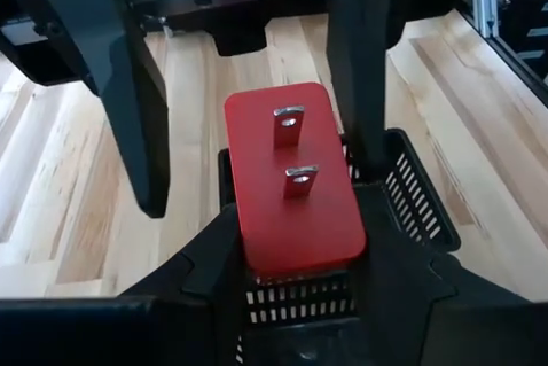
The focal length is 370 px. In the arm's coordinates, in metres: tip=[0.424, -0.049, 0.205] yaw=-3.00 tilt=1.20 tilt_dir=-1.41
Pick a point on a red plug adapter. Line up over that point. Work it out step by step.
Red plug adapter: at (292, 185)
Spot straight below the gripper: (295, 229)
Error right in the picture ≈ -0.001 m
Error up in the picture ≈ -0.007 m (measured parallel to the ground, though from here the point appears above the landing spot)
Picture right, in the arm's axes = (cos(yaw), sin(yaw)) = (cos(-3.00), sin(-3.00)) = (-0.990, -0.141)
Picture up, in the arm's axes = (-sin(yaw), cos(yaw)) = (0.141, -0.990)
Move = error right · picture right + error up · picture up = -0.001 · (-0.990, -0.141) + (-0.007) · (0.141, -0.990) = (0.000, 0.007) m
New position = tip + move = (0.424, -0.049) + (0.000, 0.007) = (0.424, -0.042) m
Length of the move = √(0.000² + 0.007²) = 0.007 m
Lined up before the move (within 0.02 m)? 0.007 < 0.02, so yes
